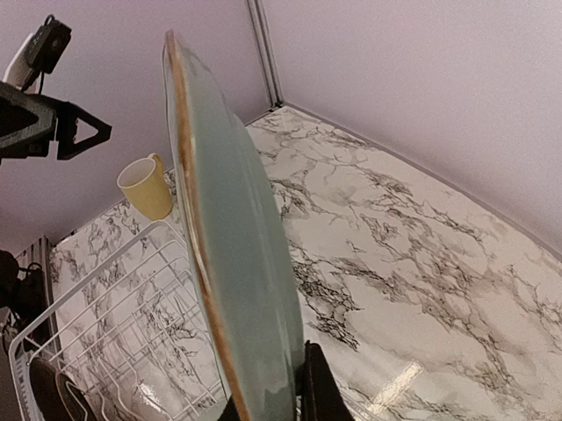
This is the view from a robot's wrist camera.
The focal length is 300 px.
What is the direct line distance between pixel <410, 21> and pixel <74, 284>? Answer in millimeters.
746 millimetres
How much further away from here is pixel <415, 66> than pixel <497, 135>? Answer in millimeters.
58 millimetres
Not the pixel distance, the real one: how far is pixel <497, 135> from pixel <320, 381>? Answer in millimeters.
466 millimetres
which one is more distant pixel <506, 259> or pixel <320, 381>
pixel <506, 259>
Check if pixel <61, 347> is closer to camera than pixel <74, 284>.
yes
